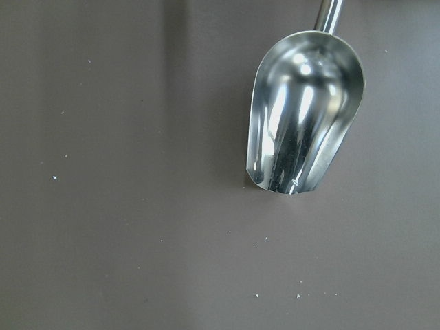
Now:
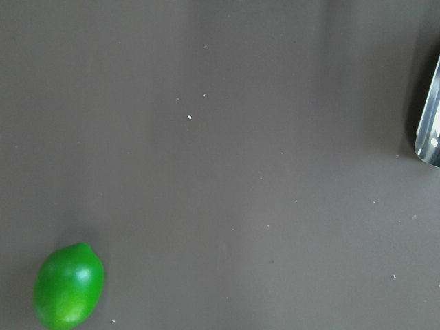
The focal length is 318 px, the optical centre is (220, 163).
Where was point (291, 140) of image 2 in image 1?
[150, 186]
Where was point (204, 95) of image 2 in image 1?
[66, 155]
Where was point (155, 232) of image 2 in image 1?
[33, 290]
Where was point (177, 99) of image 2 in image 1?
[41, 162]
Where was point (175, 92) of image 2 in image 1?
[39, 156]
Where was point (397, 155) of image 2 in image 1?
[243, 186]
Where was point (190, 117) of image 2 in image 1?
[55, 177]
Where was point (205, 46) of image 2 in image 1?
[62, 112]
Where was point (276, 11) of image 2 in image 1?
[123, 75]
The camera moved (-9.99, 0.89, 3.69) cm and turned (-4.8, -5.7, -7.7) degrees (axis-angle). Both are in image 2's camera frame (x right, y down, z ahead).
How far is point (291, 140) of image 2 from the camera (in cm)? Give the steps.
Match in image 1: (150, 186)
Lens distortion: small
Without the rotation = (150, 186) rotated by (4.8, 5.7, 7.7) degrees = (182, 152)
Disparity in x = 182 - 291 = -109 px
Pixels from centre = 182 - 220 = -38 px
Depth = (focal length * move right - pixels from centre * move ahead) / disparity = (318 * (-9.99) - (-38) * 3.69) / (-109) = (-3176.82 - (-140.22)) / (-109) = -3036.6 / (-109) = 27.9 cm
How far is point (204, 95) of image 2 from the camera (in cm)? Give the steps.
Match in image 1: (66, 155)
Lens distortion: small
Without the rotation = (66, 155) rotated by (4.8, 5.7, 7.7) degrees = (106, 111)
Disparity in x = 106 - 204 = -98 px
Pixels from centre = 106 - 220 = -114 px
Depth = (focal length * move right - pixels from centre * move ahead) / disparity = (318 * (-9.99) - (-114) * 3.69) / (-98) = (-3176.82 - (-420.66)) / (-98) = -2756.16 / (-98) = 28.1 cm
